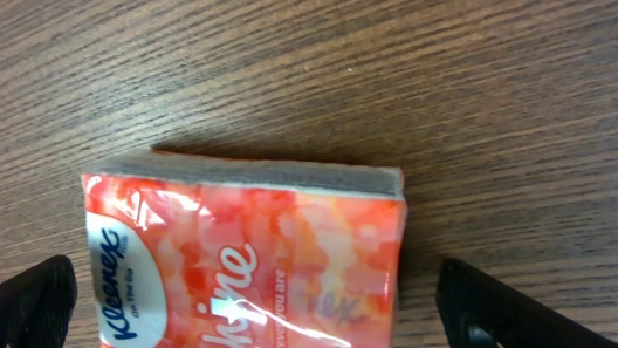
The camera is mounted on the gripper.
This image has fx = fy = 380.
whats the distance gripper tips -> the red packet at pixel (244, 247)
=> roughly 16mm
